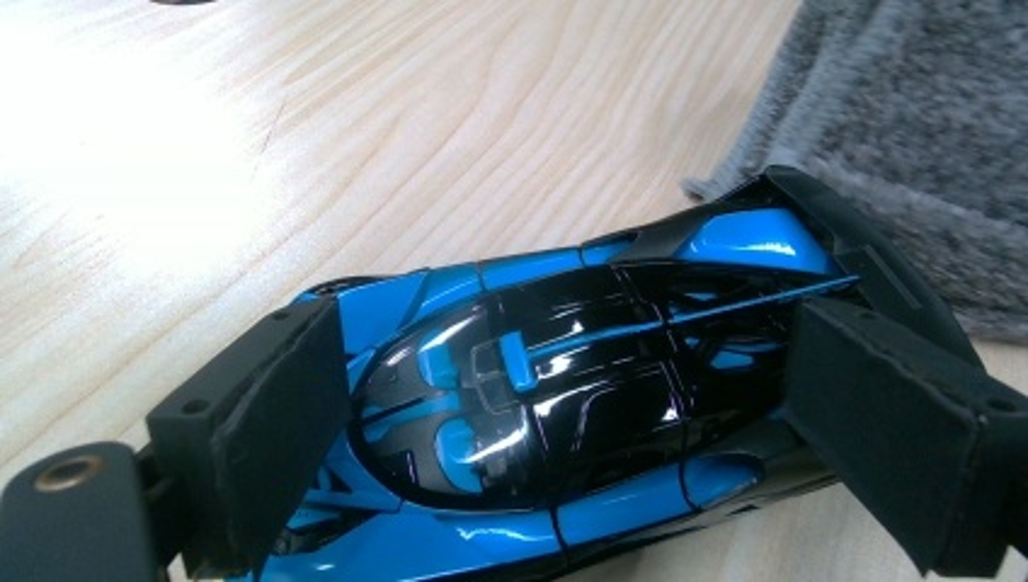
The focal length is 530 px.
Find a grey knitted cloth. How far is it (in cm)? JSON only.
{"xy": [891, 110], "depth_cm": 13.0}
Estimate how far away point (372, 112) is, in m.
0.186
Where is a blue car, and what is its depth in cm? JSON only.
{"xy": [566, 432], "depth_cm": 9.1}
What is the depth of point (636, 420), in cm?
9.3
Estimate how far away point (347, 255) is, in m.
0.149
